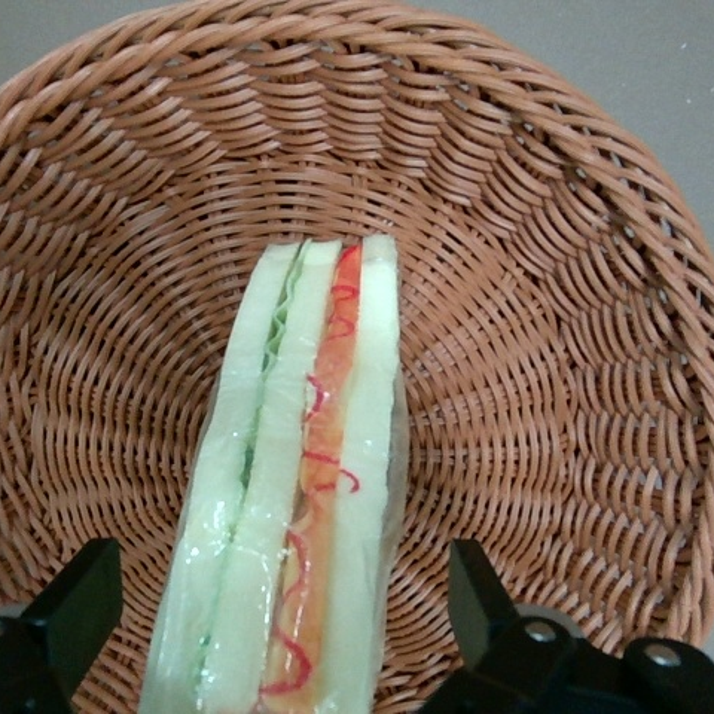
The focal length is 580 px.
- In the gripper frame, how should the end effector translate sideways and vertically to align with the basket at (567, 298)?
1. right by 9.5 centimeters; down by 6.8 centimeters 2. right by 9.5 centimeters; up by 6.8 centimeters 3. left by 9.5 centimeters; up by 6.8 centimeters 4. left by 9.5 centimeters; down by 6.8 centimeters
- 2.
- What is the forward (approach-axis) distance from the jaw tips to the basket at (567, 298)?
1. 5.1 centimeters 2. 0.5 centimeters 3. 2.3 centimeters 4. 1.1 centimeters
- 1.
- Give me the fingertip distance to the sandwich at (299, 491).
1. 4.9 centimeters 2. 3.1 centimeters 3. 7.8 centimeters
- 2.
